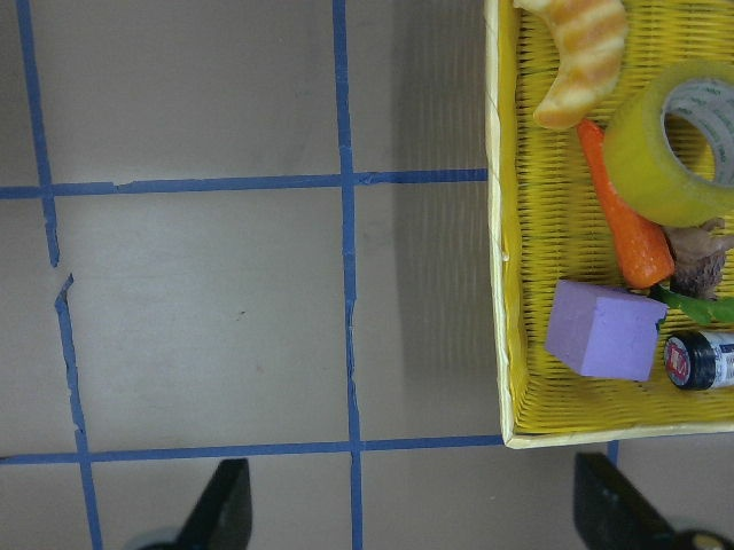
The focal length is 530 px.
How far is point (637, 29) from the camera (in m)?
0.408
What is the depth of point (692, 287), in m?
0.415
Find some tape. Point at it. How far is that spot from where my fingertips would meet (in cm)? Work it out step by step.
Where the fingertips would meet: pixel (409, 468), depth ≈ 16.0 cm
Tape: pixel (694, 91), depth ≈ 38.1 cm
Forward = object depth - fingertip depth = 38.1 - 16.0 = 22.1 cm
Right of the fingertips ≈ 22.2 cm
Down from the fingertips ≈ -19.1 cm
Distance = √(forward² + right² + down²) = √(22.1² + 22.2² + (-19.1)²) = 36.7 cm
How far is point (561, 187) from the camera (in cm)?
42.9
